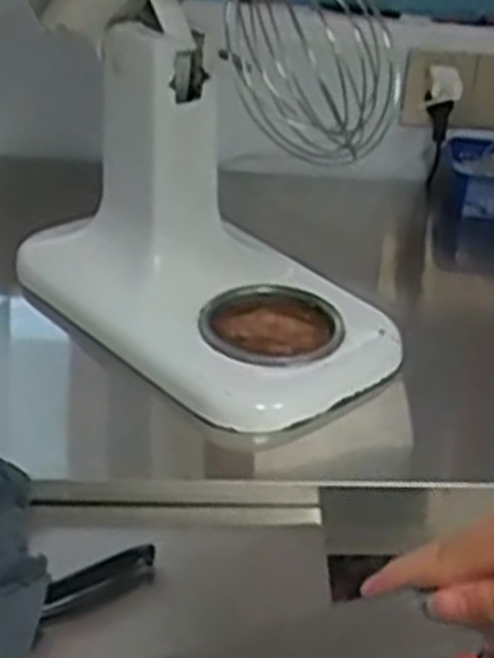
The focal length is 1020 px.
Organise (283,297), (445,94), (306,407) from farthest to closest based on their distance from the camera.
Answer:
1. (445,94)
2. (283,297)
3. (306,407)

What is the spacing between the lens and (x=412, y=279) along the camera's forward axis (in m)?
1.34

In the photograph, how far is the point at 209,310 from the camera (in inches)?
37.10

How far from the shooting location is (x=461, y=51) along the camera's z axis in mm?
1262

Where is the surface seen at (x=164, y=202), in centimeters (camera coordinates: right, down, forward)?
(-7.5, -11.8, 96.5)

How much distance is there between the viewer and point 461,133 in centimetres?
133.0

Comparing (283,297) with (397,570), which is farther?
(283,297)

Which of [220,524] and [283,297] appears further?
[283,297]

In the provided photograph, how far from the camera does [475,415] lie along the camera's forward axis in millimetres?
1409

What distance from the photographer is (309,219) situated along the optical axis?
51.97 inches

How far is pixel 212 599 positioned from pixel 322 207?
0.67m

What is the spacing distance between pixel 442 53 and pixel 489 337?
0.38 m

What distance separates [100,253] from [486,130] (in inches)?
23.37

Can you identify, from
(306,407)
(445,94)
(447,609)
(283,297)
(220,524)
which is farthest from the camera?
(445,94)

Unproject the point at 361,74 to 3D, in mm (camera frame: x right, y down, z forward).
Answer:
(90, -198, 791)

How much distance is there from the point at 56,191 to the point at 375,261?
1.398ft

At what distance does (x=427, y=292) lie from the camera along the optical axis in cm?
134.3

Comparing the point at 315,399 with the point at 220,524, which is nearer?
the point at 220,524

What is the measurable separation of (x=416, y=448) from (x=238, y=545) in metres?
0.69

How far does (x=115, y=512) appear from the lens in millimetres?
804

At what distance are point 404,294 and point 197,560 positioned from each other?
0.66 m

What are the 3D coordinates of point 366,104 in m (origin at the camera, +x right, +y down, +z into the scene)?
(0.095, -0.178, 0.804)

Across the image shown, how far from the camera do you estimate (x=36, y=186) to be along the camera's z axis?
1.36 metres
